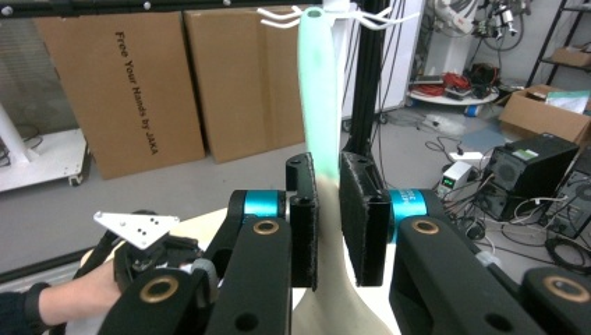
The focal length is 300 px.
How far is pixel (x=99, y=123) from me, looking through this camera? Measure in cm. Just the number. 146.1
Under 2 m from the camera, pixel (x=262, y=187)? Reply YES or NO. YES.
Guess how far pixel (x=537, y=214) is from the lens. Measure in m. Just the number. 1.449
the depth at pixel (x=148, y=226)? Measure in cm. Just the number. 34.5
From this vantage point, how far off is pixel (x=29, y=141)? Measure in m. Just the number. 1.799
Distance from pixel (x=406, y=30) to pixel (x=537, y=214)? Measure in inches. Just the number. 56.0
